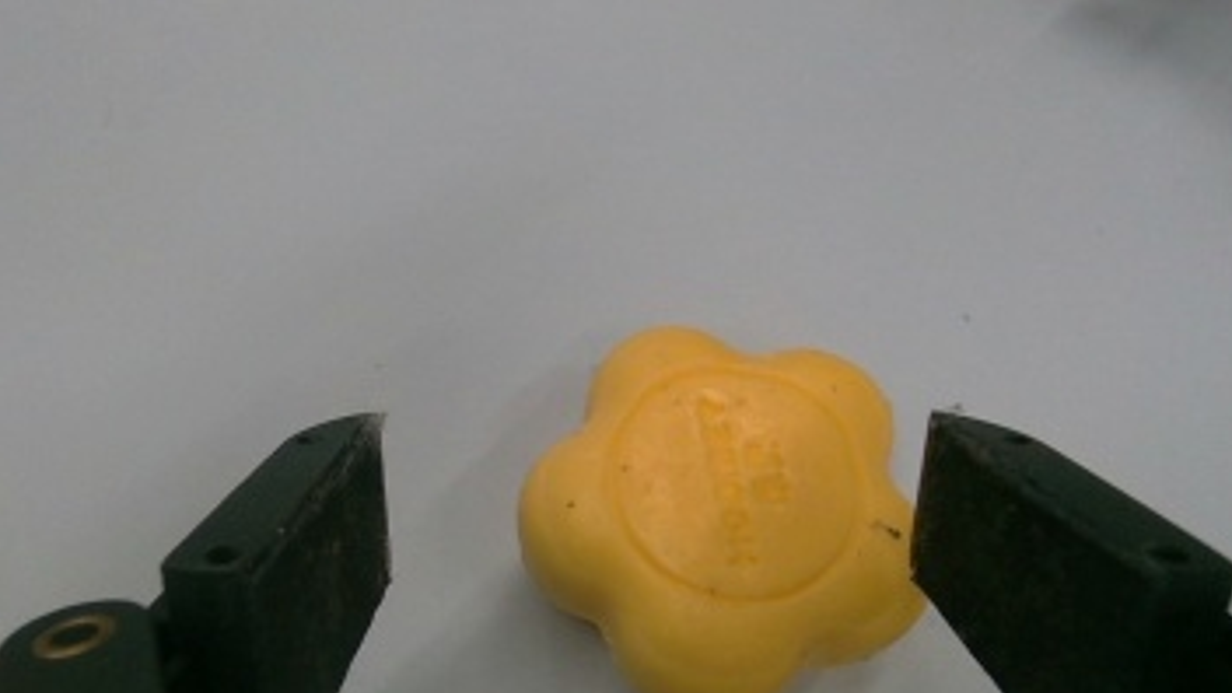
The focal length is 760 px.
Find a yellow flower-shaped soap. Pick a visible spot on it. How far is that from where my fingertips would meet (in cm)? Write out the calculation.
Where the fingertips would meet: pixel (635, 467), depth ≈ 11.4 cm
Yellow flower-shaped soap: pixel (715, 512), depth ≈ 11.7 cm
Ahead = object depth - fingertip depth = 11.7 - 11.4 = 0.3 cm
Right of the fingertips ≈ 1.3 cm
Down from the fingertips ≈ 0.7 cm
Distance = √(ahead² + right² + down²) = √(0.3² + 1.3² + 0.7²) = 1.5 cm
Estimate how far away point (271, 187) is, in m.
0.191
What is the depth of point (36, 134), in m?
0.200
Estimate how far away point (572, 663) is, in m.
0.138
